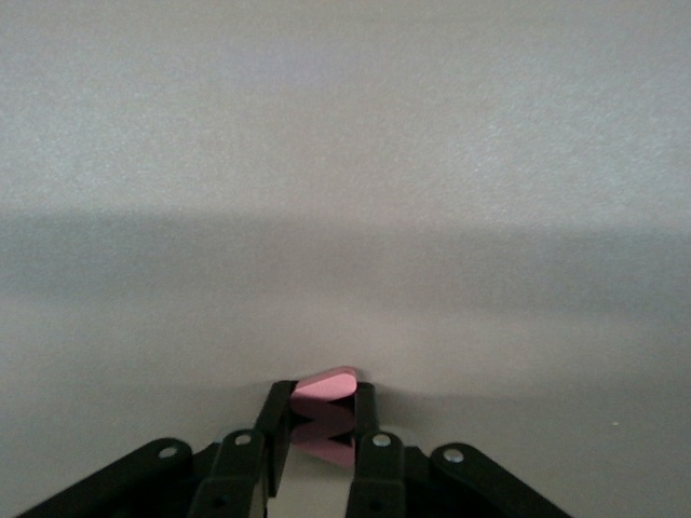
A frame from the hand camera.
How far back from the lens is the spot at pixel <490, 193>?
Approx. 14.4 cm.

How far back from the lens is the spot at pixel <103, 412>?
Approx. 15.7 cm.

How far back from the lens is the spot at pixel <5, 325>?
Approx. 15.3 cm.

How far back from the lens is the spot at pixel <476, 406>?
Approx. 15.4 cm.

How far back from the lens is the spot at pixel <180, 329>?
Approx. 15.2 cm.

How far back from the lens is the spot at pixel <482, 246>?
Approx. 14.6 cm.

